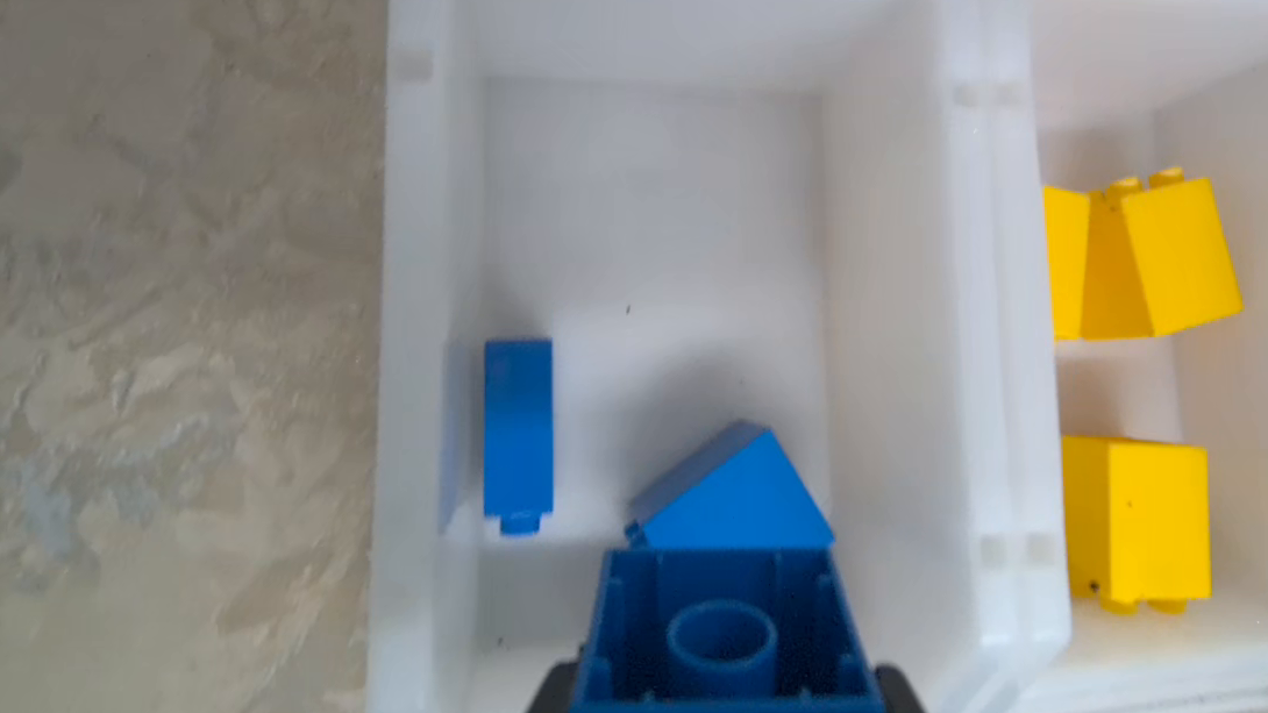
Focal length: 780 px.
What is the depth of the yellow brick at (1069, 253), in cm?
20.0
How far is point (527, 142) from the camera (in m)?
0.222
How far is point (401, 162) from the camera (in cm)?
14.2
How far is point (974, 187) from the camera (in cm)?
16.4
